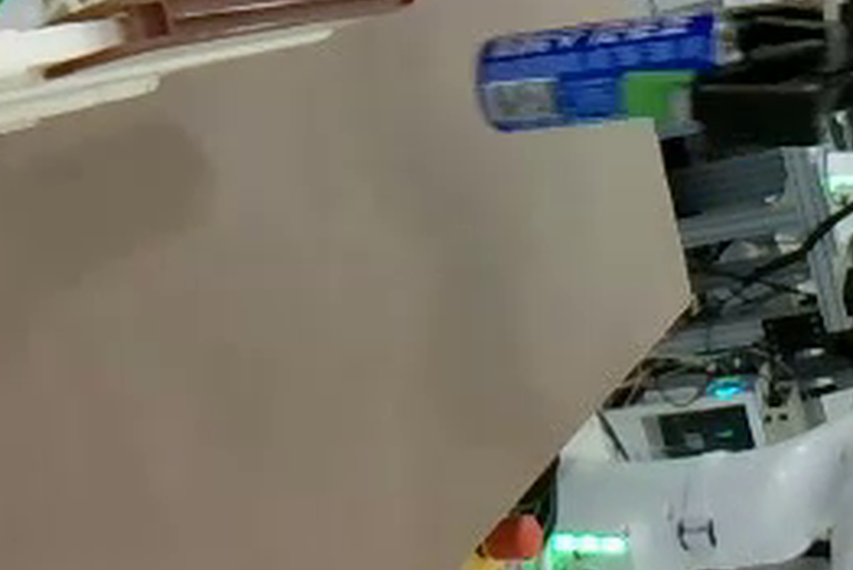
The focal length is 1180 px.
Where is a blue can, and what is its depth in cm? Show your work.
Location: (597, 73)
Edge pixels: (477, 84), (720, 64)
Apparent size = √((720 − 477)² + (84 − 64)²) = 244 px
Physical size ≈ 12.6 cm
Depth = focal length × physical size ÷ apparent size = 1180 × 12.6 ÷ 244 = 60.9 cm
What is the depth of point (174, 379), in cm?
54.1
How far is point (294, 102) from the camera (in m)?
0.66
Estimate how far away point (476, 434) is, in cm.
79.3
